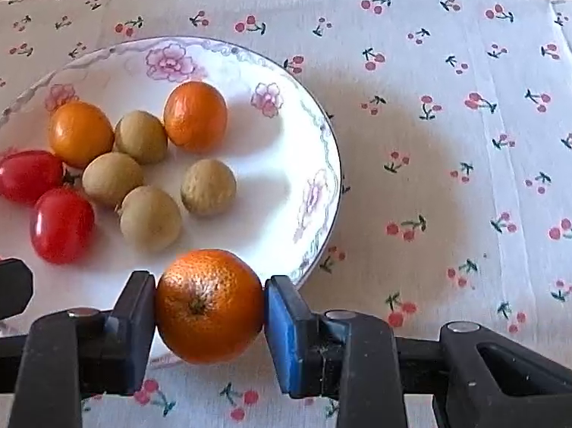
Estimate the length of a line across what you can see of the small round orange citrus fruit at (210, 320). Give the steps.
Physical span ~ 2.9 cm
Edge pixels: (205, 249), (214, 362)
Span in pixels = sqrt((214 - 205)**2 + (362 - 249)**2) = 113 px
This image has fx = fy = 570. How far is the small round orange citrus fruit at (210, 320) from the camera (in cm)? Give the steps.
Depth = focal length * physical span / span in pixels = 570 * 2.9 / 113 = 14.6 cm
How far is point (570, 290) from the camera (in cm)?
21.0
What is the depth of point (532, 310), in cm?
21.1
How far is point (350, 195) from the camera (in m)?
0.266
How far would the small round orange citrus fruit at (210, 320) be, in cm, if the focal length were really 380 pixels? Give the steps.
Depth = focal length * physical span / span in pixels = 380 * 2.9 / 113 = 9.8 cm
